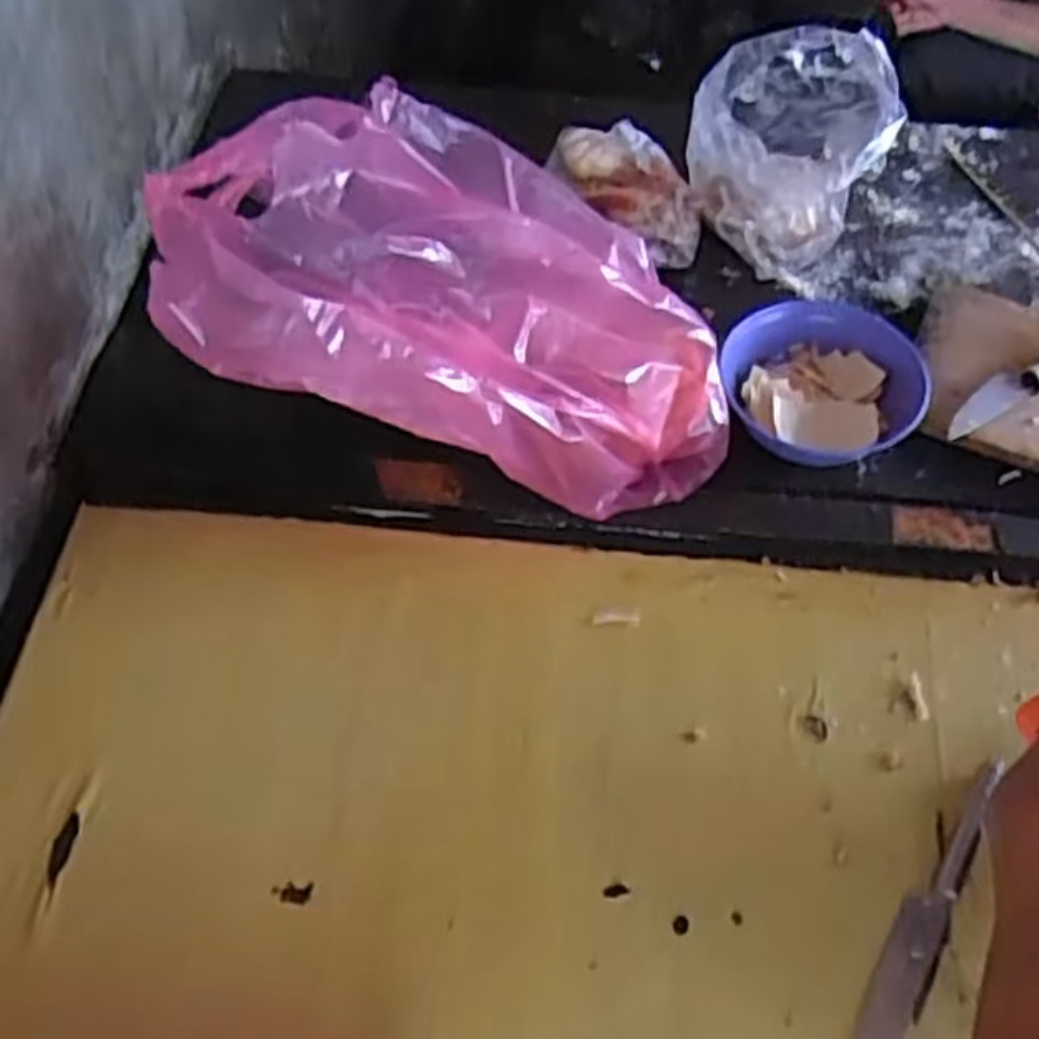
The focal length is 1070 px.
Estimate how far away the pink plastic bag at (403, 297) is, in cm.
69.0
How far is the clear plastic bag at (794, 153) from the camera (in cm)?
89.8
